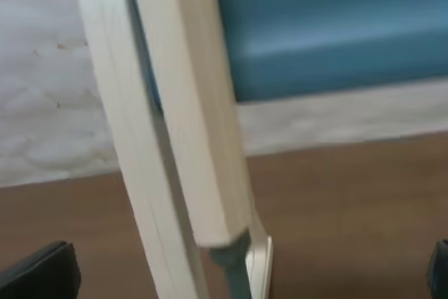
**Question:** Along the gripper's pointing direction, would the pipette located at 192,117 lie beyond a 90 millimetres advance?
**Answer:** Nope.

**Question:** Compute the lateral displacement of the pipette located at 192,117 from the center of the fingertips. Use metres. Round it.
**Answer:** 0.02 metres left.

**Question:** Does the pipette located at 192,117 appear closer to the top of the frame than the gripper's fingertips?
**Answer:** Yep.

